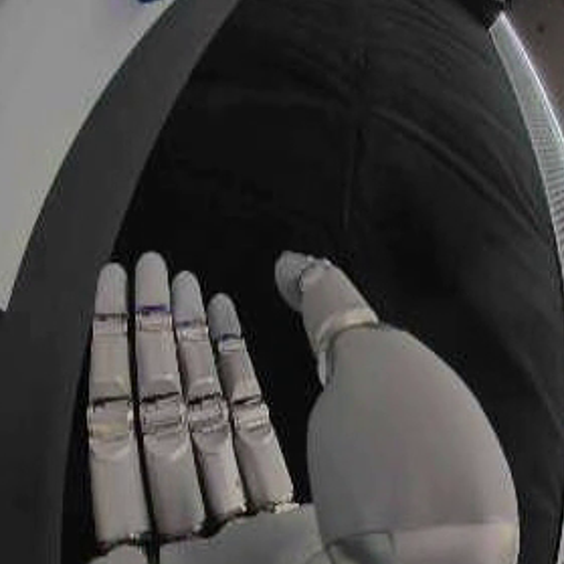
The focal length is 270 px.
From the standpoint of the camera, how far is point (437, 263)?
0.78 m

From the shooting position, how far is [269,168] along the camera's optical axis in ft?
2.13

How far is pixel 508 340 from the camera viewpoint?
2.687ft

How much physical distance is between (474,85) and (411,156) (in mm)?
1075

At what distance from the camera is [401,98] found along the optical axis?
982mm

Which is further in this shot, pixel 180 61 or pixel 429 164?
pixel 429 164

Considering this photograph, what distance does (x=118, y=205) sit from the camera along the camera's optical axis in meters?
0.29

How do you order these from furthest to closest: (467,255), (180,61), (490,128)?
(490,128) > (467,255) > (180,61)

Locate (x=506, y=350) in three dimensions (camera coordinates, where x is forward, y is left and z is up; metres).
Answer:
(0.803, -0.852, -0.169)

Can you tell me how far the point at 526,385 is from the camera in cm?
80.1

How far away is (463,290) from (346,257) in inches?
18.76

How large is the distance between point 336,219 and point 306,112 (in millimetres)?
286

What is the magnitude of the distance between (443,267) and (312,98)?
58.6 cm

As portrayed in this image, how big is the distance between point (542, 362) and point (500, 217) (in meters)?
0.56

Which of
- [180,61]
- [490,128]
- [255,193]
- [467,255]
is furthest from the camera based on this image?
[490,128]

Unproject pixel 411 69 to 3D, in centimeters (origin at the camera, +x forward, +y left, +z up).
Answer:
(110.0, -58.7, 84.0)

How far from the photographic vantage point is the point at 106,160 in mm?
235

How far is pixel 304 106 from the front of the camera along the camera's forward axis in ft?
2.46

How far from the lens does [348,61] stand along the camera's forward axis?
897 mm

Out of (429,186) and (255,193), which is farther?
(429,186)

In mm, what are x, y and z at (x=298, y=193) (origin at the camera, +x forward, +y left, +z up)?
(656, -38, 174)

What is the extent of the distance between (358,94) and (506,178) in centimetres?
93.0
